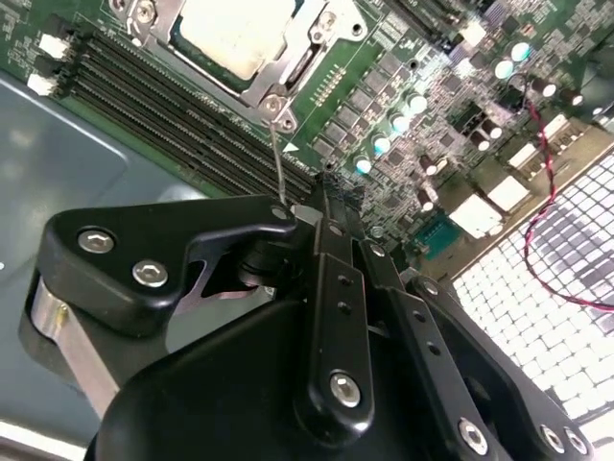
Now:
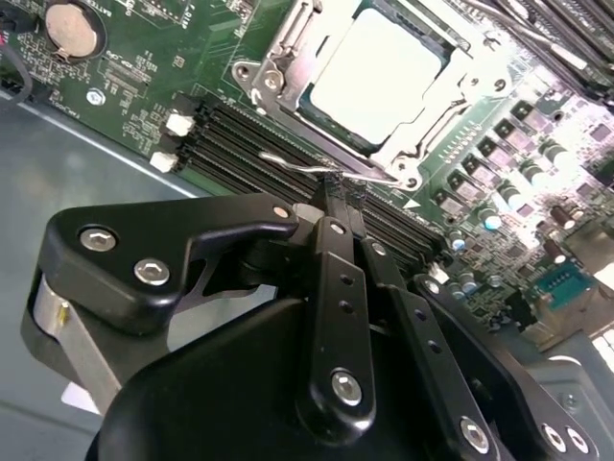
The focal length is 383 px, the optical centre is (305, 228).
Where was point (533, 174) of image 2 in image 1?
[396, 119]
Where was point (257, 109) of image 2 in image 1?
[133, 41]
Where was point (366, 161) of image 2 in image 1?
[240, 99]
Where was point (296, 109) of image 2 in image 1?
[169, 42]
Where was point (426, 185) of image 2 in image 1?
[302, 129]
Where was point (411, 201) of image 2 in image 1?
[289, 144]
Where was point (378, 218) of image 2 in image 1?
[260, 161]
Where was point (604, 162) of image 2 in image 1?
[461, 113]
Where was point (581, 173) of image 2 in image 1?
[441, 122]
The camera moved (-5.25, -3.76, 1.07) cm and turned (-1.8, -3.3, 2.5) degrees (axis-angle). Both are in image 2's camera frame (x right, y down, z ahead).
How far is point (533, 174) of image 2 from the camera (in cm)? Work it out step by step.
Same point in image 1: (396, 119)
Lens distortion: small
With the camera's turn undone = (396, 119) rotated by (1.8, 3.3, -2.5) degrees = (415, 100)
Disparity in x = 415 - 533 = -118 px
Pixels from centre = 415 - 305 = 110 px
Depth = (focal length · move right - pixels from centre · move ahead) / disparity = (383 · (-5.25) - 110 · 1.07) / (-118) = (-2010.75 - 117.7) / (-118) = -2128.45 / (-118) = 18.0 cm
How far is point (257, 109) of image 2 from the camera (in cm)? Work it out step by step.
Same point in image 1: (133, 41)
Lens distortion: small
With the camera's turn undone = (133, 41) rotated by (1.8, 3.3, -2.5) degrees = (148, 38)
Disparity in x = 148 - 257 = -109 px
Pixels from centre = 148 - 305 = -157 px
Depth = (focal length · move right - pixels from centre · move ahead) / disparity = (383 · (-5.25) - (-157) · 1.07) / (-109) = (-2010.75 - (-167.99)) / (-109) = -1842.76 / (-109) = 16.9 cm
